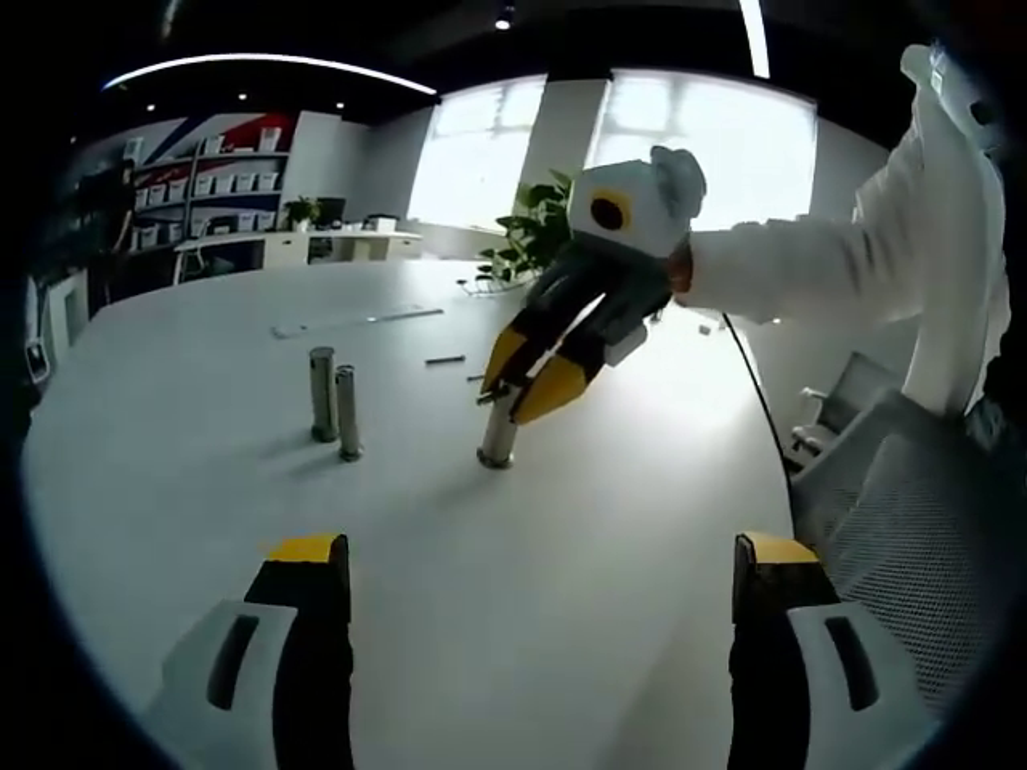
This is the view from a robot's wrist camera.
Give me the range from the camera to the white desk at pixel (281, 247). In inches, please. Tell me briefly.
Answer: Somewhere near 77.8 in.
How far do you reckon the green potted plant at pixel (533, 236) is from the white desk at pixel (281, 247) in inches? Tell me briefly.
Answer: About 97.0 in.
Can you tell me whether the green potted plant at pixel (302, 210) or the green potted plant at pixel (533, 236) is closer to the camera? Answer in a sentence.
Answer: Pretty sure it's the green potted plant at pixel (533, 236).
